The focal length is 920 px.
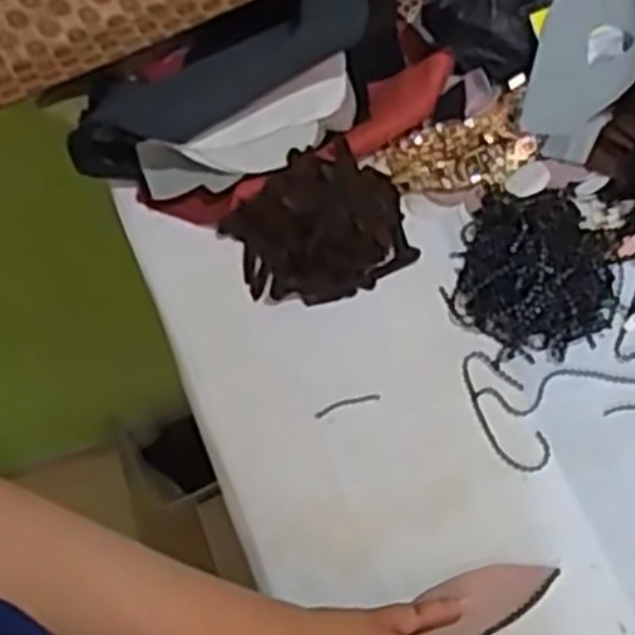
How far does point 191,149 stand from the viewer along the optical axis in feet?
2.532

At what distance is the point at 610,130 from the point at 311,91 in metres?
0.245

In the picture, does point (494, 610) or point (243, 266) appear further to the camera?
point (243, 266)

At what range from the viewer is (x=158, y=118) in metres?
0.768

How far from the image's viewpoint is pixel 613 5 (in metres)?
0.766

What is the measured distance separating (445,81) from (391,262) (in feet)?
0.553

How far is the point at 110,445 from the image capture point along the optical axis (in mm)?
1560

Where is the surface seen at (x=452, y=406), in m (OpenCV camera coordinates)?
(0.100, 0.066, 0.672)

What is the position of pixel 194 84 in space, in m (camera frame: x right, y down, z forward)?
(-0.091, -0.177, 0.778)

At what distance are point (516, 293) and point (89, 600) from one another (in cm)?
38.1

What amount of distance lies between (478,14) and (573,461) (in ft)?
1.207

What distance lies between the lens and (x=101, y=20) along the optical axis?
0.894m

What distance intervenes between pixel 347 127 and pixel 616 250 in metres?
0.253

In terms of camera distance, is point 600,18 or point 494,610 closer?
point 494,610

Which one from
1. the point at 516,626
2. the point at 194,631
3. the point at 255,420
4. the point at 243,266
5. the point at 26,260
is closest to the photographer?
the point at 194,631

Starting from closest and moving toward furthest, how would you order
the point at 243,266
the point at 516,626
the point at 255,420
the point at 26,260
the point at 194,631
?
the point at 194,631
the point at 516,626
the point at 255,420
the point at 243,266
the point at 26,260

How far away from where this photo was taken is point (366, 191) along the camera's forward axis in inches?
30.28

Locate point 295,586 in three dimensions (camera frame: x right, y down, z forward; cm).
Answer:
(-1.5, 17.9, 60.5)

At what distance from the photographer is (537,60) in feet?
2.451

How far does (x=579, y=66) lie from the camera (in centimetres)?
75.5

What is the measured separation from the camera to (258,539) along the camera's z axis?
2.062 feet

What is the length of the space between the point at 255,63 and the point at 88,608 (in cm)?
47.8

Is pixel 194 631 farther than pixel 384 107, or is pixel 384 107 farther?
pixel 384 107
